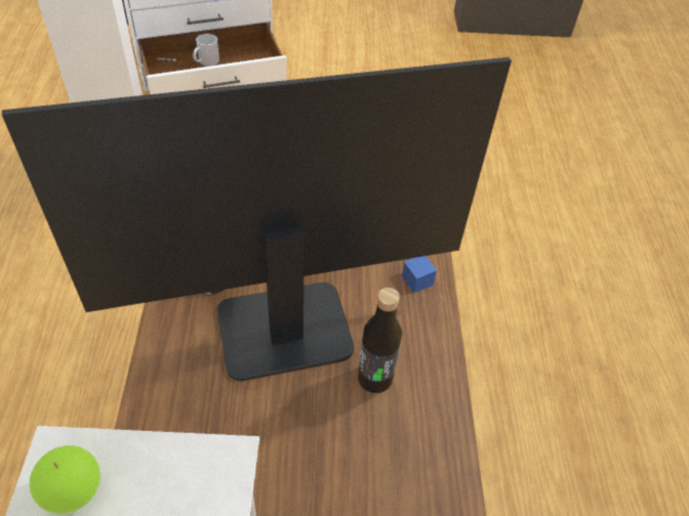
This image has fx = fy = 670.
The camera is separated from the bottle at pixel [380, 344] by 100.4 cm.
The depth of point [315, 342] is 116.0 cm.
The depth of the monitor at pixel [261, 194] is 91.3 cm.
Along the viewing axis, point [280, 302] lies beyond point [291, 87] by 27.5 cm.
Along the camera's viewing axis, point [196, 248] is 96.2 cm out.
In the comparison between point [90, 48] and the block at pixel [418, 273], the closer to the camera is the block at pixel [418, 273].
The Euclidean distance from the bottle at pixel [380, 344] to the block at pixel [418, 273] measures 25.6 cm.
